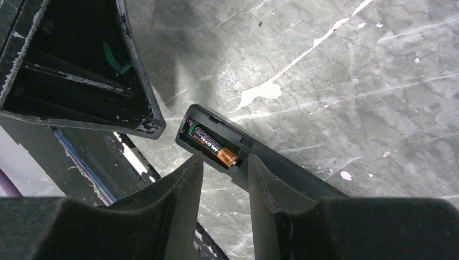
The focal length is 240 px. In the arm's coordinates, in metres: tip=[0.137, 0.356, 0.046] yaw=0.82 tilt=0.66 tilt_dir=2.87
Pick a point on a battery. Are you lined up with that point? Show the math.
Battery: pixel (225, 154)
Going straight down, the gripper lands at: (236, 146)
Error right in the image ~ -0.007 m
Error up in the image ~ -0.005 m
Image right, in the arm's axes = (cos(yaw), sin(yaw)) = (cos(0.82), sin(0.82)) = (0.682, 0.731)
Image up, in the arm's axes = (-sin(yaw), cos(yaw)) = (-0.731, 0.682)
Move = error right * image right + error up * image up = -0.007 * (0.682, 0.731) + (-0.005) * (-0.731, 0.682) = (-0.001, -0.009) m
Goal = tip + move = (0.137, 0.356) + (-0.001, -0.009) = (0.136, 0.347) m
Length of the move = sqrt((-0.001)**2 + (-0.009)**2) = 0.009 m
Lined up (within 0.02 m)? 0.009 < 0.02, so yes
